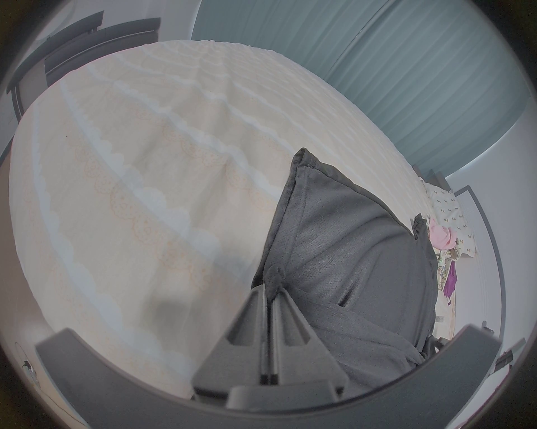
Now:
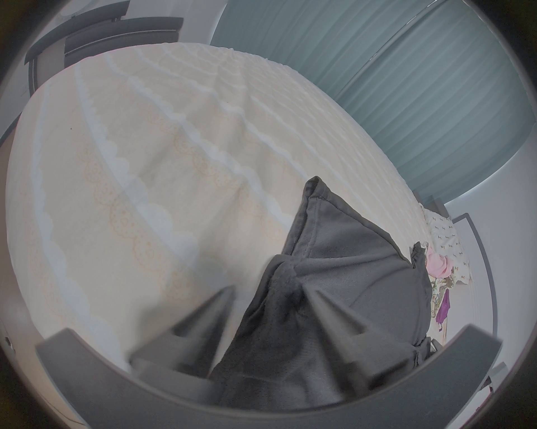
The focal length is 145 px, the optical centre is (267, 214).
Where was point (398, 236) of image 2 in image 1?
[398, 209]
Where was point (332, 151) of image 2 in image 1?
[321, 127]
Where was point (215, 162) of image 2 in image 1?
[202, 145]
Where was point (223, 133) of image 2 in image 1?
[208, 119]
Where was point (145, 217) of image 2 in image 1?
[141, 199]
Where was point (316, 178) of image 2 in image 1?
[303, 149]
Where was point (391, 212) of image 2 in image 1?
[388, 185]
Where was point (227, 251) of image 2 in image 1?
[218, 221]
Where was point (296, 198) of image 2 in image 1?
[283, 171]
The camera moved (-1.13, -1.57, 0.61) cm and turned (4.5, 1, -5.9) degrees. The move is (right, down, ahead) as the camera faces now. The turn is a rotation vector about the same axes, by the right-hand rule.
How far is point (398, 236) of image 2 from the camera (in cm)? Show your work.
In image 1: (398, 209)
Lens distortion: too large to triangulate
Estimated depth ~ 28.5 cm
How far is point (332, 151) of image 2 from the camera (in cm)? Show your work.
In image 1: (321, 127)
Lens distortion: too large to triangulate
Estimated depth ~ 26.8 cm
